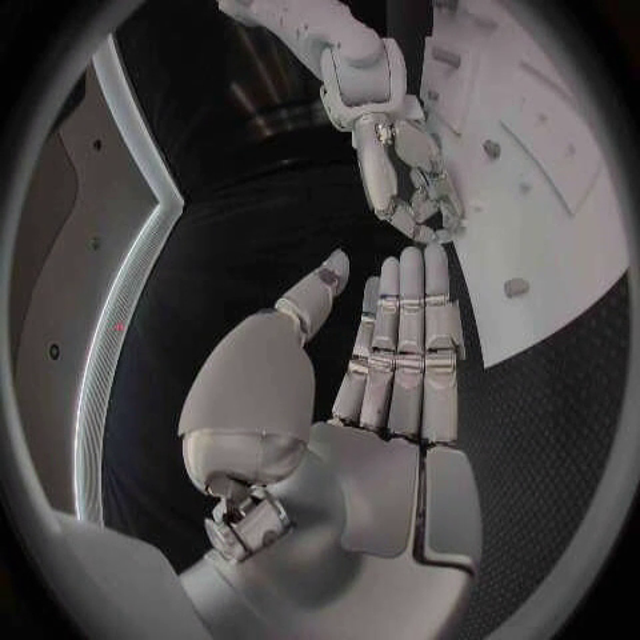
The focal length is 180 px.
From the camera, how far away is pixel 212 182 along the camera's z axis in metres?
1.312

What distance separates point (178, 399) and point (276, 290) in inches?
26.65

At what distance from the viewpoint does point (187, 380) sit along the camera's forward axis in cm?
73.4

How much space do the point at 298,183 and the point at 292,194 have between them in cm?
12.4

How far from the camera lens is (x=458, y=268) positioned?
9.59 inches

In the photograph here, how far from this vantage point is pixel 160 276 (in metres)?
1.069

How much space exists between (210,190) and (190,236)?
0.478 m

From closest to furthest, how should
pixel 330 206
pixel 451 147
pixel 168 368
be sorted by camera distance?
pixel 451 147
pixel 168 368
pixel 330 206

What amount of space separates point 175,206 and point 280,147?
110.1 centimetres

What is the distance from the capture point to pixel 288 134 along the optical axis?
108.3 cm

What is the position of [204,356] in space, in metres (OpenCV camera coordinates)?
(-0.578, 0.146, 0.771)

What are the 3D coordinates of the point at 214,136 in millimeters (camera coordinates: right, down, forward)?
(-853, -1141, 992)

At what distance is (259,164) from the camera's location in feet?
4.129

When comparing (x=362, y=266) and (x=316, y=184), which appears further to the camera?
(x=316, y=184)

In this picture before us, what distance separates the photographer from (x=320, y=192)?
113.6 cm

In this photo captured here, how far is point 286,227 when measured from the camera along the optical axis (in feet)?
3.394

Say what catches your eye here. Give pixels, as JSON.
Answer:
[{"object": "board", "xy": [547, 148]}]

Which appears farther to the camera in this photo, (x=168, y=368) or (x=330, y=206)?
(x=330, y=206)
